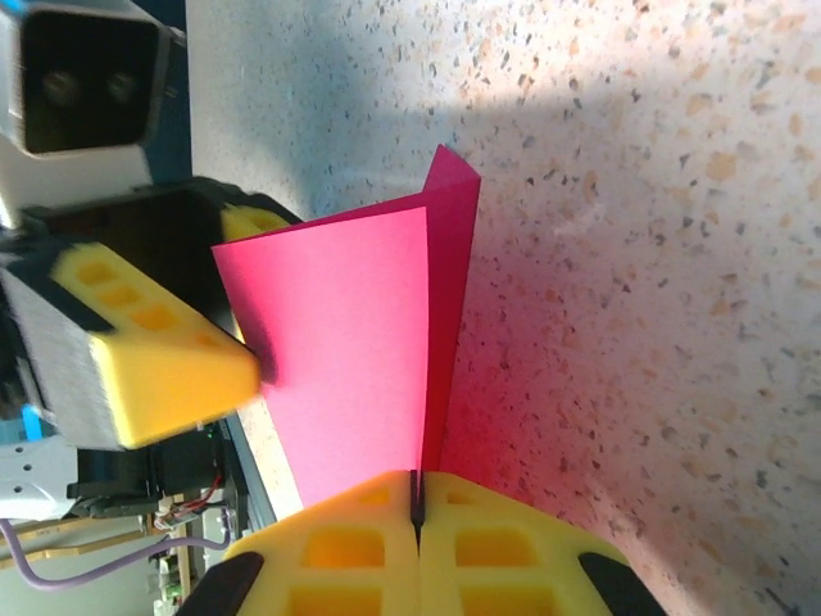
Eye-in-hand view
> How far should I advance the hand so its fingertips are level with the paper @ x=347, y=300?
Around 0.029 m forward.
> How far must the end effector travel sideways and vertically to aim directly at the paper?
0.015 m to the left and 0.027 m up in the end effector's frame.
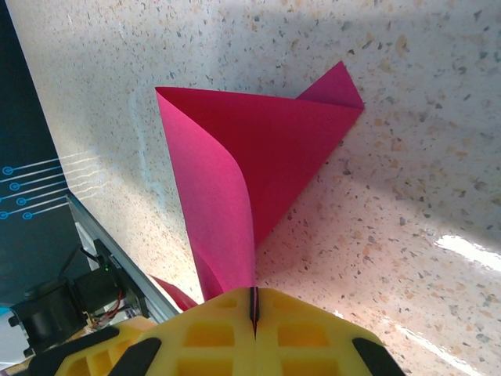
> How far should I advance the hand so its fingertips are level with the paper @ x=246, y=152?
Around 0.031 m forward.
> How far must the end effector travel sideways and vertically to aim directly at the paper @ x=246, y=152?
0.003 m to the left and 0.038 m up in the end effector's frame.
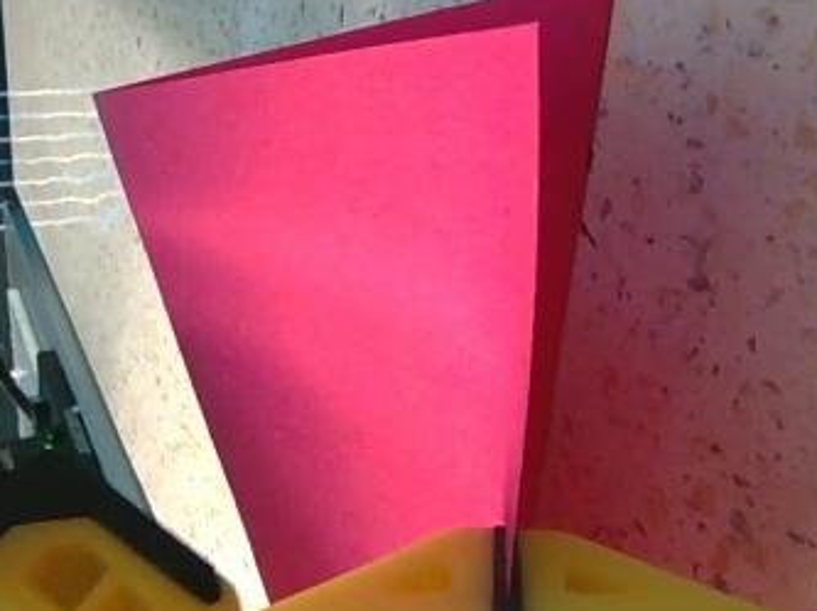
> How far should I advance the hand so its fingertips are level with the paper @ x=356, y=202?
Around 0.034 m forward.
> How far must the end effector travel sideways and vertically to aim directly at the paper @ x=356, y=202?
0.018 m to the left and 0.024 m up in the end effector's frame.
